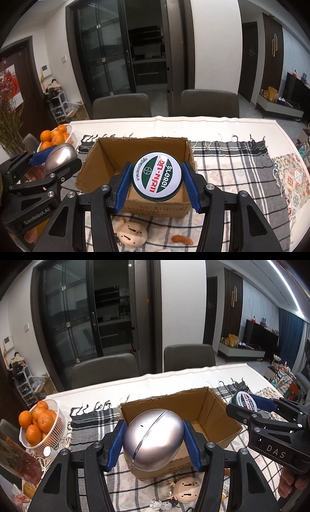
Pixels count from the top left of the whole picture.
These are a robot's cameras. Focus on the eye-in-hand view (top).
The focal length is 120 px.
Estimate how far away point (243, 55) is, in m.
2.06
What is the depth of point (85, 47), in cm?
107.6
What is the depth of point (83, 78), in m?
1.37
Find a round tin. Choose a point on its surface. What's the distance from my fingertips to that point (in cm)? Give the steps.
Where the fingertips would meet: at (157, 166), depth ≈ 12.9 cm
Round tin: at (157, 179), depth ≈ 10.0 cm
Ahead = object depth - fingertip depth = 10.0 - 12.9 = -2.9 cm
Right of the fingertips ≈ -0.1 cm
Down from the fingertips ≈ 0.4 cm
Straight-line distance = sqrt(ahead^2 + right^2 + down^2) = sqrt((-2.9)^2 + (-0.1)^2 + 0.4^2) = 2.9 cm
